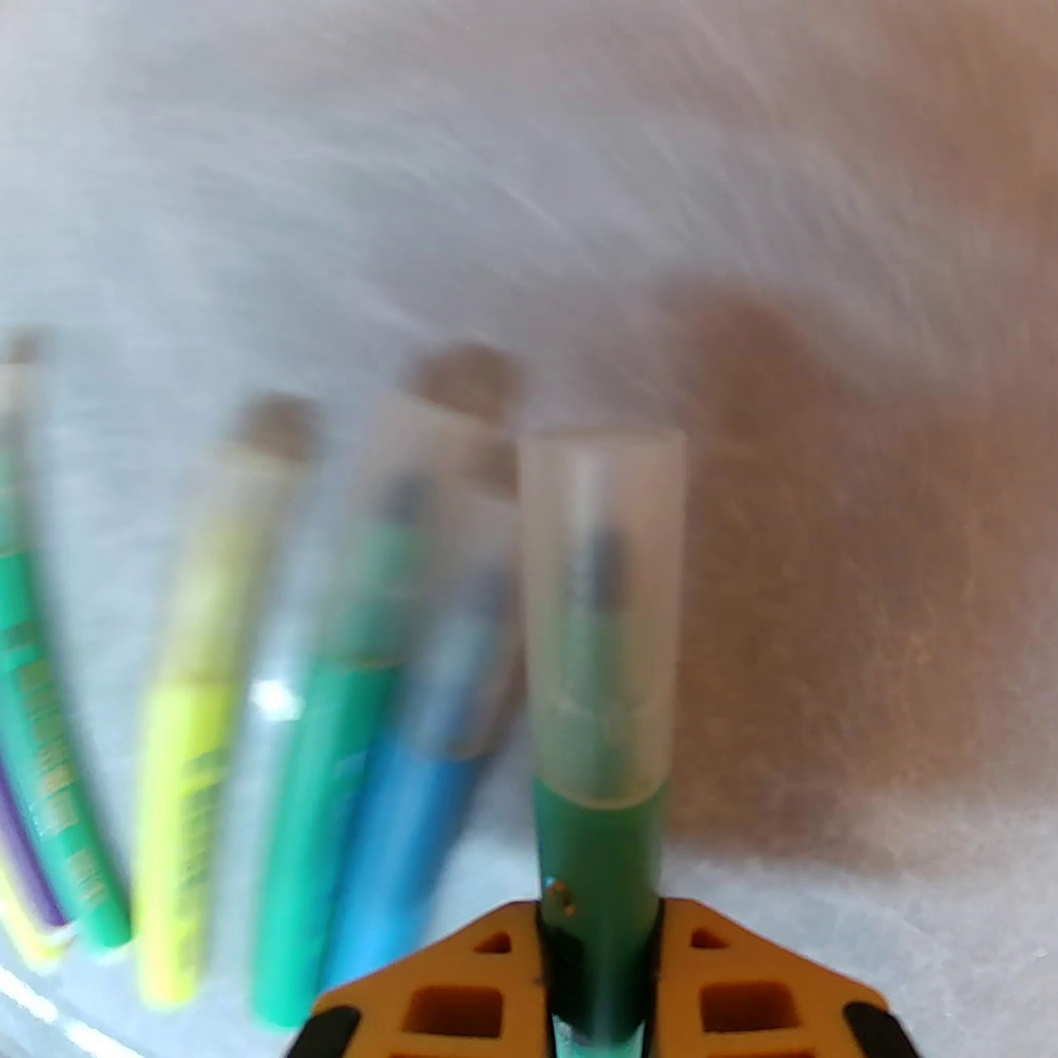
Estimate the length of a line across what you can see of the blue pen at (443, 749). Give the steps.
Real span ~ 1.6 cm
Opposite edges: (384, 733), (484, 760)
Apparent span = sqrt((484 - 384)**2 + (760 - 733)**2) = 104 px
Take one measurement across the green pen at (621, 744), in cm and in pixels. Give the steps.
Real span ~ 1.3 cm
Opposite edges: (535, 744), (671, 744)
Apparent span = 671 - 535 = 136 px
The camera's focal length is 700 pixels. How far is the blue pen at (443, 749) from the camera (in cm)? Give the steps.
Distance = focal length * real span / apparent span = 700 * 1.6 / 104 = 10.8 cm
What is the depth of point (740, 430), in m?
0.09
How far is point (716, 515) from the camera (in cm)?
9.5
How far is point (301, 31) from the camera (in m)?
0.08
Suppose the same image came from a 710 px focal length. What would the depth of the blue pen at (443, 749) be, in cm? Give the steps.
Distance = focal length * real span / apparent span = 710 * 1.6 / 104 = 10.9 cm
